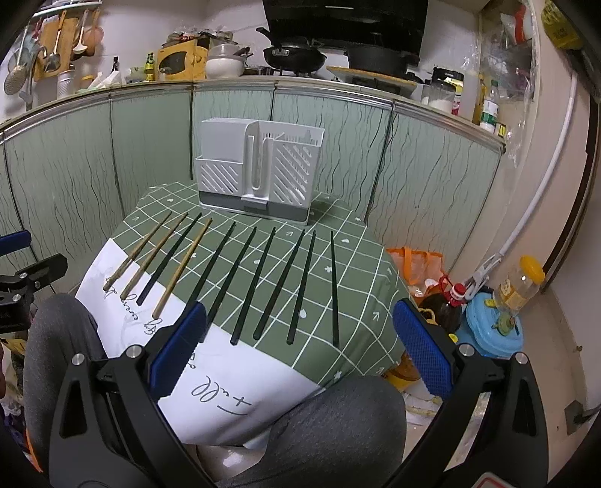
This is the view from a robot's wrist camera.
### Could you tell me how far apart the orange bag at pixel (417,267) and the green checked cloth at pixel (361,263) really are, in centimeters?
approximately 46.7 cm

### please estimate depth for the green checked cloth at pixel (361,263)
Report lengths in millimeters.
approximately 378 mm

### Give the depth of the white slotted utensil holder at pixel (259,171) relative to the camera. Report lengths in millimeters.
approximately 412 mm

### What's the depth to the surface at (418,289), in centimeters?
approximately 68.9 cm

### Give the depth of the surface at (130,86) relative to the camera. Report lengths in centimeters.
approximately 54.2 cm

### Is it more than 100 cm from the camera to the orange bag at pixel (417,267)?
nope

